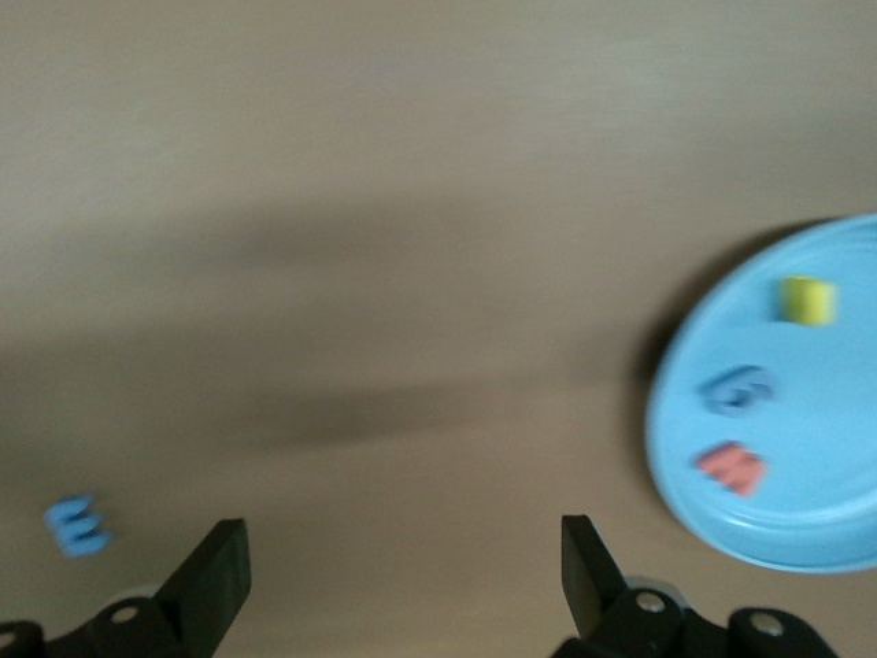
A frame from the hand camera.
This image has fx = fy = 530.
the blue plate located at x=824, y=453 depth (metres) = 0.29
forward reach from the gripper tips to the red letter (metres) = 0.13
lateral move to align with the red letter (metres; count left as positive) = -0.17
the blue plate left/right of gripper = right
